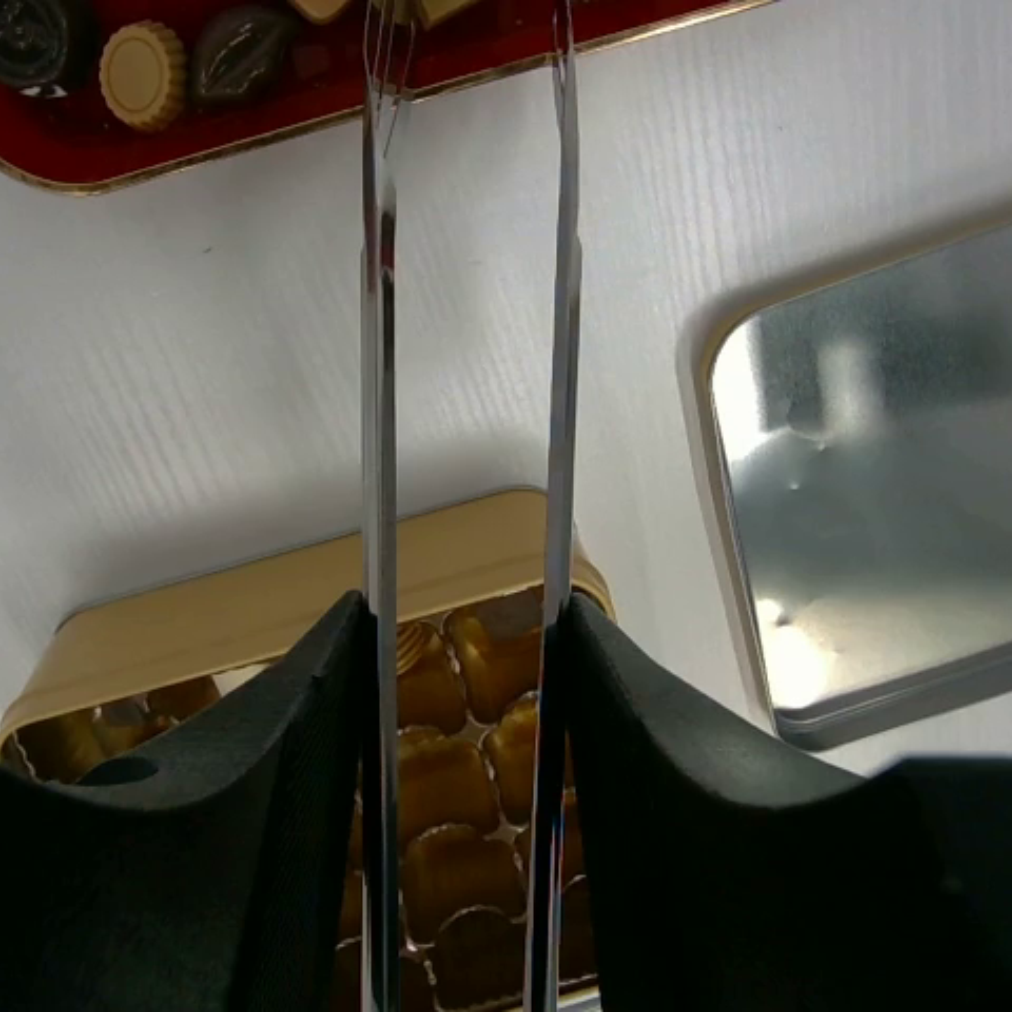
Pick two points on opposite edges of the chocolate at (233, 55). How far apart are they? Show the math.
Real span ≈ 2.2 cm
Endpoints: (192, 55), (283, 55)
Span in the image = 283 - 192 = 91 px
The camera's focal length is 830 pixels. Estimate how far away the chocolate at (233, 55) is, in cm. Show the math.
Depth = focal length × real span / span in the image = 830 × 2.2 / 91 = 20.1 cm
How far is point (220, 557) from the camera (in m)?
0.271
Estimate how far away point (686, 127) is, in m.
0.231
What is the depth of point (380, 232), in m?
0.233
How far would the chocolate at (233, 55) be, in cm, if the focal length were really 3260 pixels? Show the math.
Depth = focal length × real span / span in the image = 3260 × 2.2 / 91 = 78.8 cm
